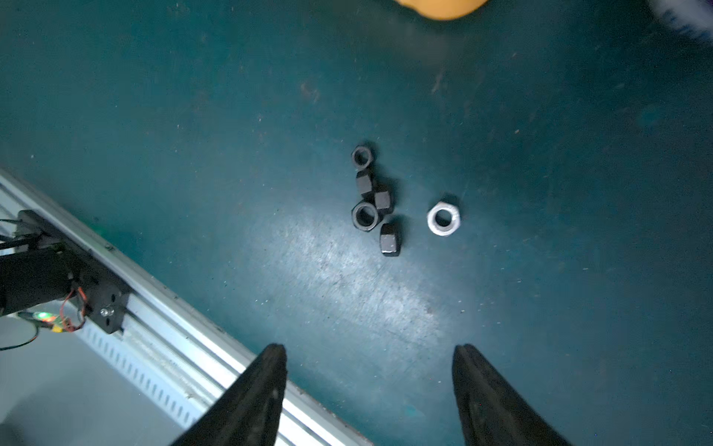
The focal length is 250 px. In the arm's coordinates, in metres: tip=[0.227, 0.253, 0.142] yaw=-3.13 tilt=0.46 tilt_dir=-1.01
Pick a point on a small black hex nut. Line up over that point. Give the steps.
Small black hex nut: at (390, 242)
Spot straight below the gripper: (401, 270)
Error right in the picture ≈ -0.008 m
Error up in the picture ≈ 0.025 m
Picture right, in the arm's axes = (cos(yaw), sin(yaw)) = (cos(-3.13), sin(-3.13)) = (-1.000, -0.012)
Picture up, in the arm's axes = (-sin(yaw), cos(yaw)) = (0.012, -1.000)
Move = error right × picture right + error up × picture up = -0.008 × (-1.000, -0.012) + 0.025 × (0.012, -1.000) = (0.008, -0.025) m
Goal = tip + move = (0.227, 0.253) + (0.008, -0.025) = (0.235, 0.228) m
Distance to move = √(0.008² + (-0.025)²) = 0.026 m
Lined up already (within 0.02 m)? 0.026 ≥ 0.02, so no
